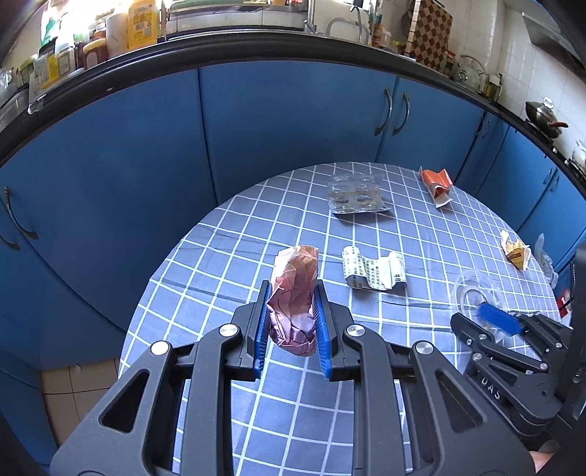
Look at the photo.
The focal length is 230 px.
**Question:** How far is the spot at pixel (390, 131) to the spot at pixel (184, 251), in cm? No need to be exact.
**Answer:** 48 cm

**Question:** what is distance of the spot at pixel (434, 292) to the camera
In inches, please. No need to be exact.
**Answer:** 7 in

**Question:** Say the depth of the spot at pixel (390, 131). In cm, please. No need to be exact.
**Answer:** 44 cm

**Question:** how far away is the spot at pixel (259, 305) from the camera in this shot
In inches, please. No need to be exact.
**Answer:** 4 in

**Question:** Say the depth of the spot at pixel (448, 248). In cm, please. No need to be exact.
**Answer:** 22 cm

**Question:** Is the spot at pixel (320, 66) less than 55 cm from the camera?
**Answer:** yes

